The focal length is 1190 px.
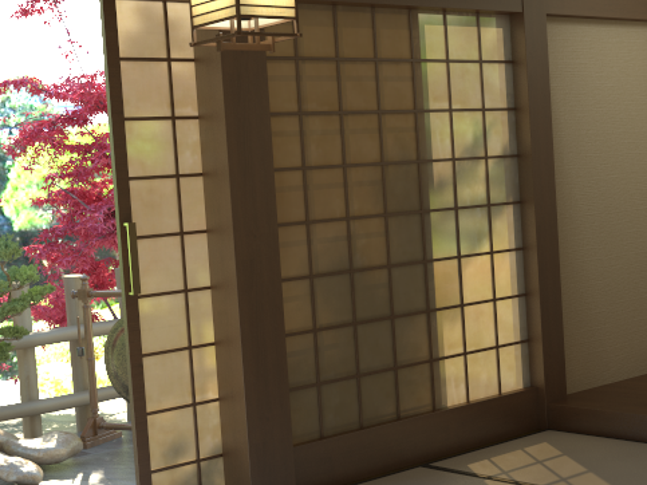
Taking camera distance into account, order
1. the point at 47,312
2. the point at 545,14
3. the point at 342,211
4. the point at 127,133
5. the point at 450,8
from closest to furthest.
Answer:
1. the point at 127,133
2. the point at 342,211
3. the point at 450,8
4. the point at 545,14
5. the point at 47,312

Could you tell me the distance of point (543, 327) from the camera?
255 inches

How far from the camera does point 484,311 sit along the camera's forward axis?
6.30 meters

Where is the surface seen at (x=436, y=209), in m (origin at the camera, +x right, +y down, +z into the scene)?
(0.56, -0.16, 6.05)

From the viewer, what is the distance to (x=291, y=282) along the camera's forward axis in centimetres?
540

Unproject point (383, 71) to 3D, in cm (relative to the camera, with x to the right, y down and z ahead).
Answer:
(29, -83, 582)

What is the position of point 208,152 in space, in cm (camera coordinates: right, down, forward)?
(-50, -39, 514)

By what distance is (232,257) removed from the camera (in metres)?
5.08

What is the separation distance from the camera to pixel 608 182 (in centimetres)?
702

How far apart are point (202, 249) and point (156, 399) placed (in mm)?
689

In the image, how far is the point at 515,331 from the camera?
6.47m

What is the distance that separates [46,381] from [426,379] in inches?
242

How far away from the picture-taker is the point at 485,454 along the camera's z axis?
5949 millimetres

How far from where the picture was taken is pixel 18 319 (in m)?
7.44

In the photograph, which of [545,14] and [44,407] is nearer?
[545,14]

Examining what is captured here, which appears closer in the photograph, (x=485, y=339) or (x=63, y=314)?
(x=485, y=339)

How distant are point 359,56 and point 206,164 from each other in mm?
1026

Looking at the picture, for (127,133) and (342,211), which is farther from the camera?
(342,211)

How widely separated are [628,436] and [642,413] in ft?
0.45

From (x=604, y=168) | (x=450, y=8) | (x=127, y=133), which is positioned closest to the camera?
(x=127, y=133)

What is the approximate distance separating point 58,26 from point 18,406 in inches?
199

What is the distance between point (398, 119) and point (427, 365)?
123cm

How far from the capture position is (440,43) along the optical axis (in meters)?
6.09
